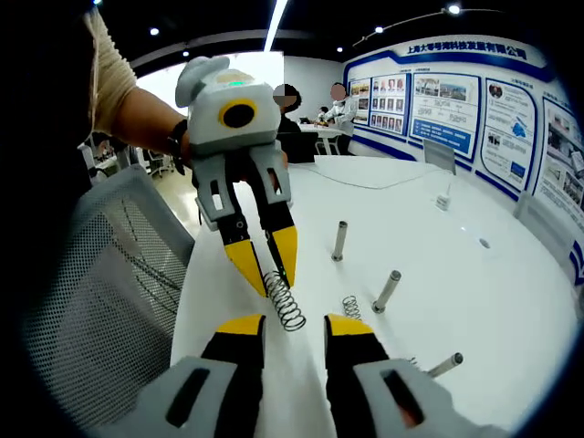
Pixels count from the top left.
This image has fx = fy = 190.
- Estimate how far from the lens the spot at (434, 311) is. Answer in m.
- 0.177 m.
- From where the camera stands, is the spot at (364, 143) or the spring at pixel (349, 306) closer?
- The spring at pixel (349, 306).
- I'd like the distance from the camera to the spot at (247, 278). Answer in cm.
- 13.5 cm.
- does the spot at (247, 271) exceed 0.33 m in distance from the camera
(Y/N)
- N.
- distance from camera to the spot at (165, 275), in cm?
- 23.1 cm.
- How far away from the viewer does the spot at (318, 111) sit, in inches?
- 156.9 in.
